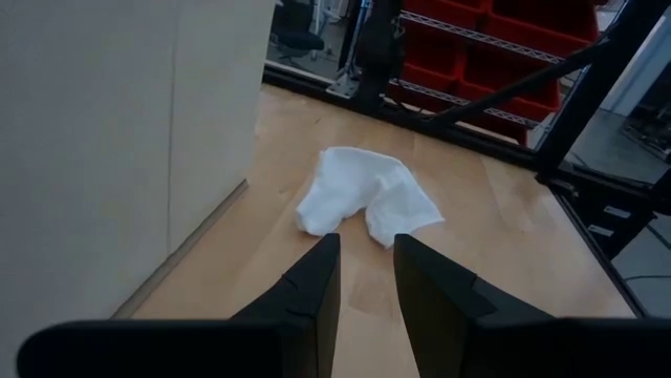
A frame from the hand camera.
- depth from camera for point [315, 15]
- 3330mm
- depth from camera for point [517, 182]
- 593mm
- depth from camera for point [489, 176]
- 584mm
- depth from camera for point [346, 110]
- 685mm
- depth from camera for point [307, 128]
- 559mm
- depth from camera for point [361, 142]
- 566mm
